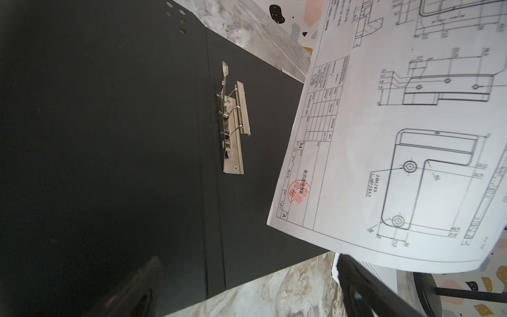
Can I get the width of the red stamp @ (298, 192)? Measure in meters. I'd estimate 0.019 meters.
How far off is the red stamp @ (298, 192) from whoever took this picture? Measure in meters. Its depth is about 0.155 meters.
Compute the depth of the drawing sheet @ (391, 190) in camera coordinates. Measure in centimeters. 11.5 centimeters from the camera.
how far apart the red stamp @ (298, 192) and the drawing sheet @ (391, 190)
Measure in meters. Around 0.064 meters, point to point.
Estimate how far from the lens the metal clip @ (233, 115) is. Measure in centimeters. 22.7 centimeters or so.
